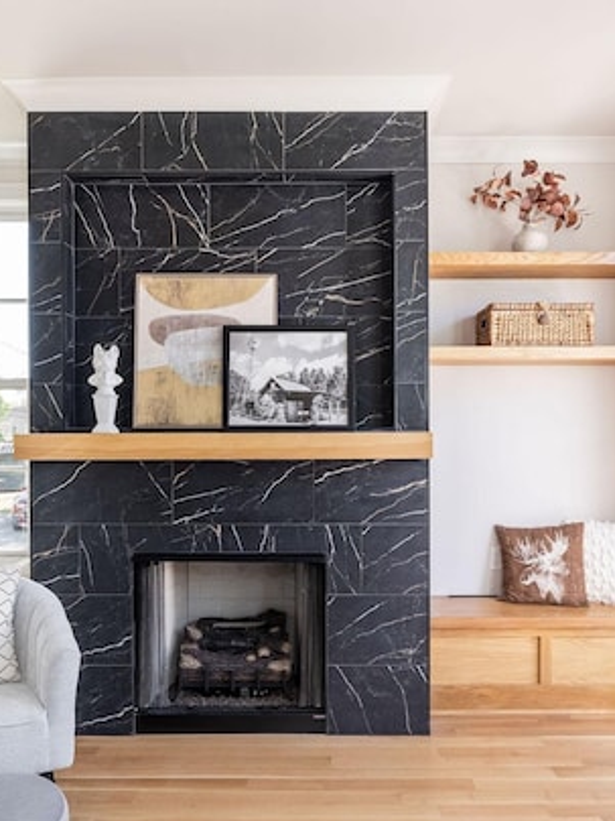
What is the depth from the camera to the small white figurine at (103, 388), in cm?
299.6
